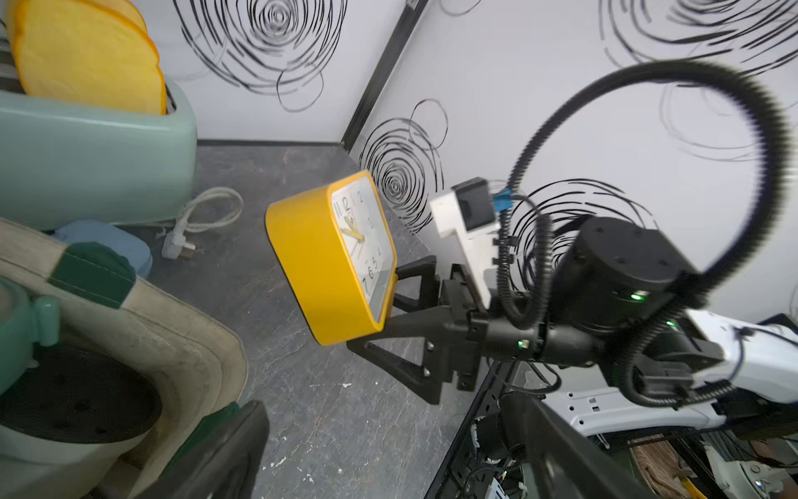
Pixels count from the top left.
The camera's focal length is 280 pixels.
Prompt: Could you tell me how far to the left or right the yellow clock at pixel <325, 226> is from the fingers? A rough figure will do.
Response: left 0.04 m

Prompt: Looking down the gripper's axis, how far ahead of the tips is the yellow clock at pixel <325, 226>? A rough figure will do.
Response: 0.09 m

Prompt: Report the yellow clock at pixel <325, 226>'s offset above or below the gripper's aim line in the gripper's own frame. A rough figure will do.
Response: up 0.03 m

